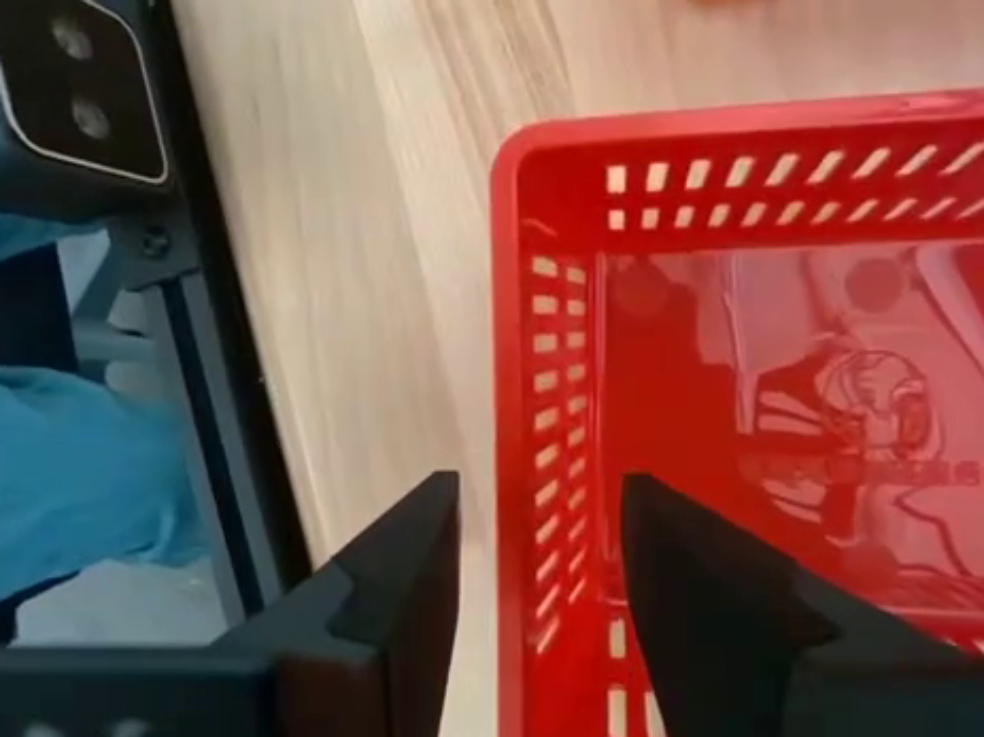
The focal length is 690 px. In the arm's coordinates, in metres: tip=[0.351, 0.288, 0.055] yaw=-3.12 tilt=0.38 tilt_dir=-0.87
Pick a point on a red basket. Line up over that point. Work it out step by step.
Red basket: at (829, 298)
Spot straight below the gripper: (573, 460)
Offset right in the image ~ 0.056 m
Offset up in the image ~ 0.035 m
Image right, in the arm's axes = (cos(yaw), sin(yaw)) = (cos(-3.12), sin(-3.12)) = (-1.000, -0.022)
Image up, in the arm's axes = (-sin(yaw), cos(yaw)) = (0.022, -1.000)
Move = offset right * image right + offset up * image up = 0.056 * (-1.000, -0.022) + 0.035 * (0.022, -1.000) = (-0.055, -0.036) m
Target = tip + move = (0.351, 0.288) + (-0.055, -0.036) = (0.296, 0.252) m
Length of the move = sqrt((-0.055)**2 + (-0.036)**2) = 0.066 m
Lined up before moving (within 0.02 m)? 0.066 >= 0.02, so no
